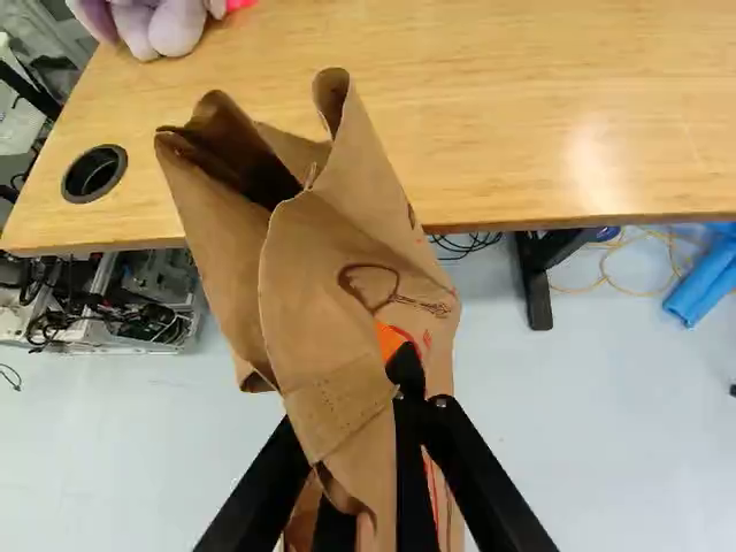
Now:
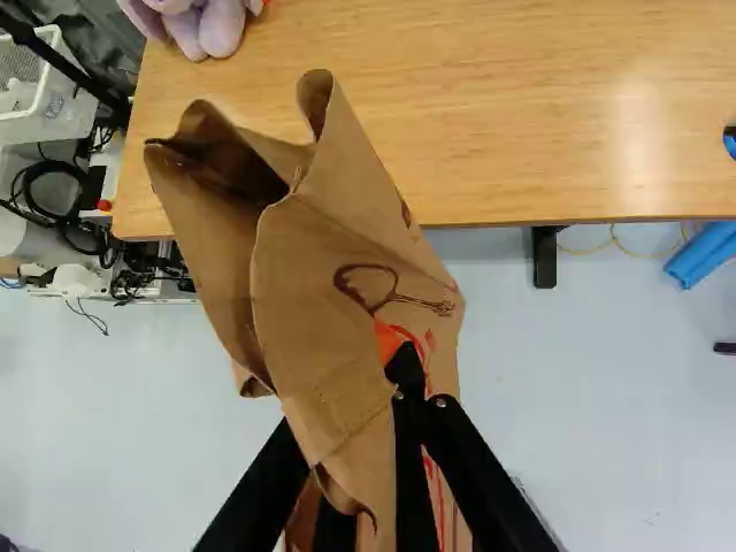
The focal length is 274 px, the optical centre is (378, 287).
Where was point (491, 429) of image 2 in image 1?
hidden
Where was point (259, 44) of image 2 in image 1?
[219, 45]
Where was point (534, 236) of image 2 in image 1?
[523, 275]
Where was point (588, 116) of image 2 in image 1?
[592, 108]
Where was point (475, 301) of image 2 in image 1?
[467, 344]
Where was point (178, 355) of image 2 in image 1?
[113, 418]
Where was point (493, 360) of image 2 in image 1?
[493, 416]
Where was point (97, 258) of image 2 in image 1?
[17, 292]
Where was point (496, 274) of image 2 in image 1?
[487, 315]
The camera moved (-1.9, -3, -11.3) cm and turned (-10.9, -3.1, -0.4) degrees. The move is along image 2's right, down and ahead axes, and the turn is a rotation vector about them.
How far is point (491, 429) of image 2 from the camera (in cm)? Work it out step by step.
Match in image 1: hidden, so can't triangulate
Depth by eye ≈ 97.5 cm
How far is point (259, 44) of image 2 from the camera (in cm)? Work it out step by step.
Match in image 1: (219, 45)
Lens distortion: small
With the camera's turn undone = (219, 45) rotated by (10.9, 3.1, 0.4) degrees = (208, -58)
Parallax in y = -58 − 44 = -102 px
Pixels from centre = -58 − 287 = -345 px
Depth = (focal length × move down − pixels from centre × move ahead) ÷ parallax = (274 × (-3) − (-345) × (-11.3)) ÷ (-102) = (-822 − 3898.5) ÷ (-102) = -4720.5 ÷ (-102) = 46.3 cm
